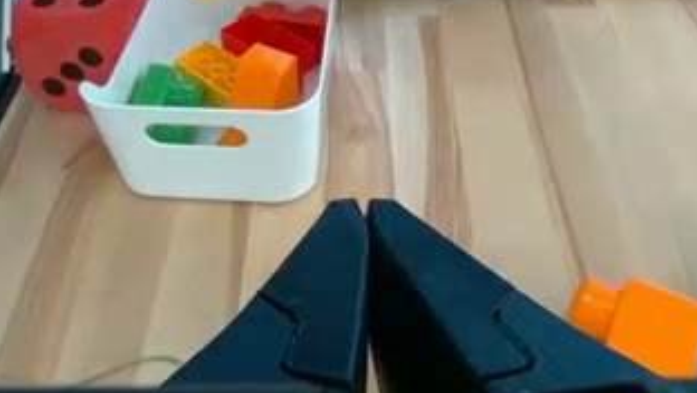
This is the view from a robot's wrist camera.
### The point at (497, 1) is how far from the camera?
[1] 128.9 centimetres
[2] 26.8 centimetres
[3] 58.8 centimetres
[3]

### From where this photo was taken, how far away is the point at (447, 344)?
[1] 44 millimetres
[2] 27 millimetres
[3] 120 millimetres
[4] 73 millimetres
[4]

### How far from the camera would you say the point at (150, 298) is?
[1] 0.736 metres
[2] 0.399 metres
[2]

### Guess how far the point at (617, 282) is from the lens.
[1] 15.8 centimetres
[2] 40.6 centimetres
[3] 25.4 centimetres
[2]

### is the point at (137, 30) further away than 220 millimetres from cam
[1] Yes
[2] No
[1]

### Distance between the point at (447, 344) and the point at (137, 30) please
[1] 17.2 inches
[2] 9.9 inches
[1]

